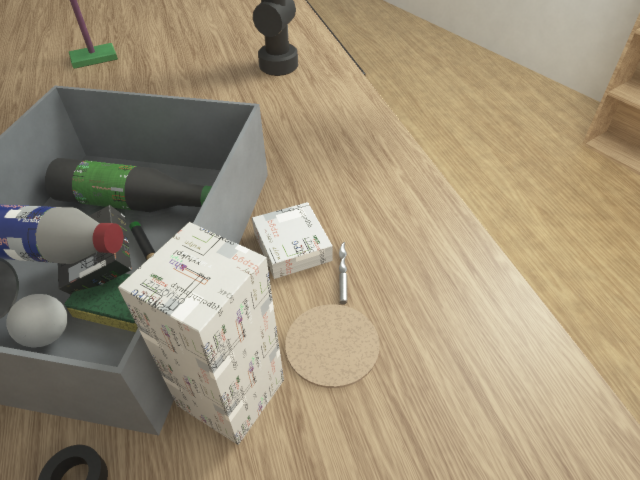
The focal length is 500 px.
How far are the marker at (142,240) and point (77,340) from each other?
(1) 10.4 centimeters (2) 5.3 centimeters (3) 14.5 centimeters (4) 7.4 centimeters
(3)
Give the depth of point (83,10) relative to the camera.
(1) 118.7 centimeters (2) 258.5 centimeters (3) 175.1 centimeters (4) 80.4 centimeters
(1)
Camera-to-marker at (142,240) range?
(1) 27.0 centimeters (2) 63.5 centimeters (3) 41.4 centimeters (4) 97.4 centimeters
(2)
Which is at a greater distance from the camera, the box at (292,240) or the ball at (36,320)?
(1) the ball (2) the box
(2)
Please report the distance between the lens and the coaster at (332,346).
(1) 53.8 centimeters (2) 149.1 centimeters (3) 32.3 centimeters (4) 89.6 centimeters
(1)
